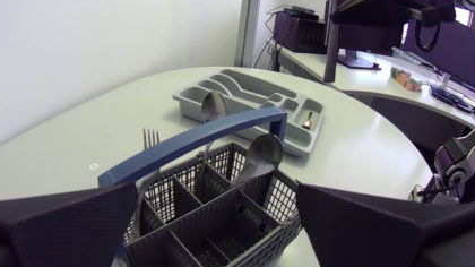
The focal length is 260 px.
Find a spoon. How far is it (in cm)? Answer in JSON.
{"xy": [265, 153], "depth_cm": 27.8}
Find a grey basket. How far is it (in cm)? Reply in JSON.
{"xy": [219, 229], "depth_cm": 31.9}
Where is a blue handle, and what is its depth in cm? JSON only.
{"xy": [154, 157], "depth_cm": 18.6}
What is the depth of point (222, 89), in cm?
72.9
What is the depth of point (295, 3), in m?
1.973
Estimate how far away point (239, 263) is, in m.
0.216
